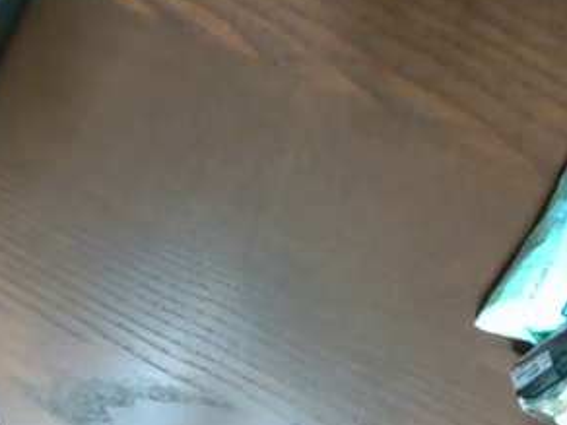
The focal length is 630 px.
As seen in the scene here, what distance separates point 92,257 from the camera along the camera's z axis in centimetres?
34.6

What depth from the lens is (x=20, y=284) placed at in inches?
13.68

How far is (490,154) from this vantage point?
337 mm

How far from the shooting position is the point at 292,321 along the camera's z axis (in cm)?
34.4

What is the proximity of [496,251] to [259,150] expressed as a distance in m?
0.14

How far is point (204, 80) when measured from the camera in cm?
33.9

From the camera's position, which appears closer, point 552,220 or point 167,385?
point 552,220

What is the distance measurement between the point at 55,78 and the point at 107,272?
0.358 ft

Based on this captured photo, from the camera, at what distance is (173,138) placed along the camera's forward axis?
0.34 meters

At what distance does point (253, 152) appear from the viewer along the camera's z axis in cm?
34.0

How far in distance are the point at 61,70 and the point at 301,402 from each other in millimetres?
223

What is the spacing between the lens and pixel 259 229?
1.123ft

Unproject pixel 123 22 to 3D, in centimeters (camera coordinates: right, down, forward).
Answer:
(-8.6, -10.3, 33.9)

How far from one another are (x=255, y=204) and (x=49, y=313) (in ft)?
0.42

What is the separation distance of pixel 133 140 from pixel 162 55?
4.9 centimetres

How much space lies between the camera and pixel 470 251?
340 mm

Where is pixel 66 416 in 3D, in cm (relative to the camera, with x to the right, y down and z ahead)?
(-11.9, 11.2, 35.0)

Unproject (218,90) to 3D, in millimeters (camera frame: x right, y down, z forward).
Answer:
(-35, -66, 339)

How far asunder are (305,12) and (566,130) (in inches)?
6.05
